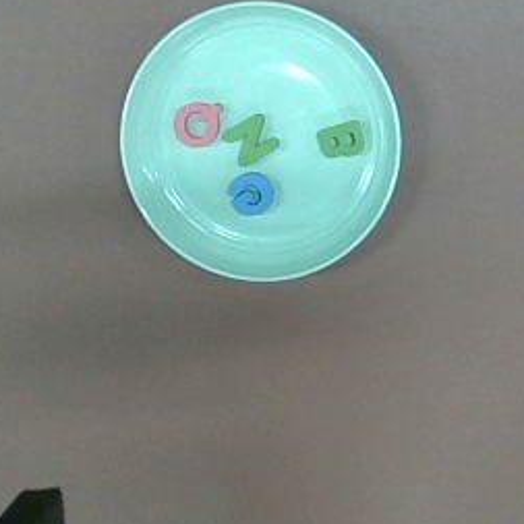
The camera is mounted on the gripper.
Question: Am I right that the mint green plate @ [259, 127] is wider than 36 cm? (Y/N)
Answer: N

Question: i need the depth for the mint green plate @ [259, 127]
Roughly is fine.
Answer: 23 in

